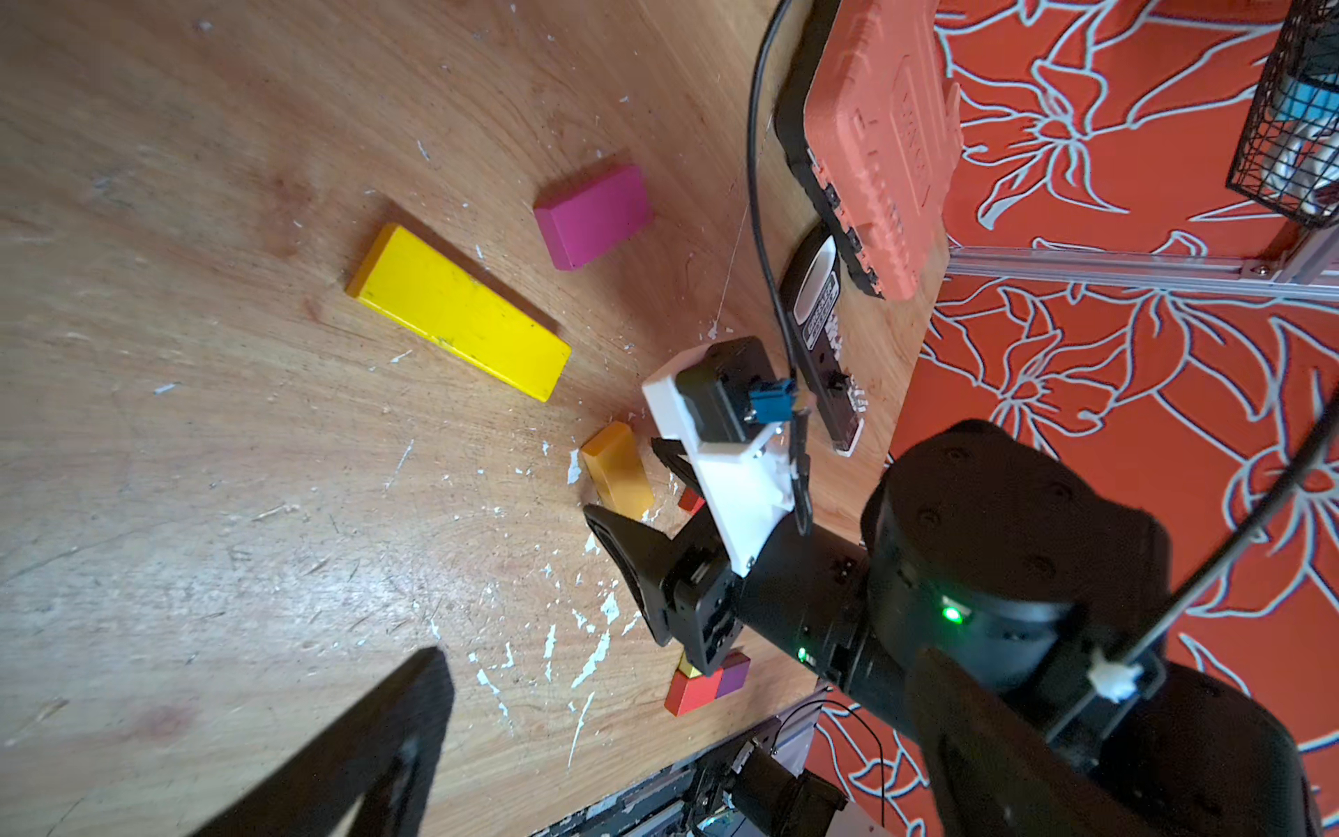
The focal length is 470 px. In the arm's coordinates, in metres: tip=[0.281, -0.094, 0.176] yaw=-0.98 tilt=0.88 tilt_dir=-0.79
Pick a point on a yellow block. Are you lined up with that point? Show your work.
Yellow block: pixel (411, 283)
Going straight down, the gripper lands at: (382, 453)
Error right in the image ≈ 0.017 m
Error up in the image ≈ 0.063 m
Image right, in the arm's axes = (cos(yaw), sin(yaw)) = (cos(-0.98), sin(-0.98)) = (0.557, -0.830)
Image up, in the arm's axes = (-sin(yaw), cos(yaw)) = (0.830, 0.557)
Move = error right × image right + error up × image up = 0.017 × (0.557, -0.830) + 0.063 × (0.830, 0.557) = (0.062, 0.021) m
New position = tip + move = (0.281, -0.094) + (0.062, 0.021) = (0.343, -0.073) m
Length of the move = √(0.062² + 0.021²) = 0.065 m
Lined up (within 0.02 m)? 0.065 ≥ 0.02, so no
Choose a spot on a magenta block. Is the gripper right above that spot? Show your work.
Magenta block: pixel (593, 219)
Going straight down, the gripper lands at: (382, 453)
Error right in the image ≈ 0.104 m
Error up in the image ≈ 0.087 m
Image right, in the arm's axes = (cos(yaw), sin(yaw)) = (cos(-0.98), sin(-0.98)) = (0.557, -0.830)
Image up, in the arm's axes = (-sin(yaw), cos(yaw)) = (0.830, 0.557)
Move = error right × image right + error up × image up = 0.104 × (0.557, -0.830) + 0.087 × (0.830, 0.557) = (0.130, -0.038) m
New position = tip + move = (0.281, -0.094) + (0.130, -0.038) = (0.411, -0.132) m
Length of the move = √(0.130² + (-0.038)²) = 0.135 m
Lined up (within 0.02 m)? 0.135 ≥ 0.02, so no
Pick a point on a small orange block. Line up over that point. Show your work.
Small orange block: pixel (690, 690)
Going straight down, the gripper lands at: (382, 453)
Error right in the image ≈ 0.187 m
Error up in the image ≈ -0.269 m
Image right, in the arm's axes = (cos(yaw), sin(yaw)) = (cos(-0.98), sin(-0.98)) = (0.557, -0.830)
Image up, in the arm's axes = (-sin(yaw), cos(yaw)) = (0.830, 0.557)
Move = error right × image right + error up × image up = 0.187 × (0.557, -0.830) + (-0.269) × (0.830, 0.557) = (-0.119, -0.305) m
New position = tip + move = (0.281, -0.094) + (-0.119, -0.305) = (0.162, -0.399) m
Length of the move = √((-0.119)² + (-0.305)²) = 0.327 m
Lined up already (within 0.02 m)? 0.327 ≥ 0.02, so no
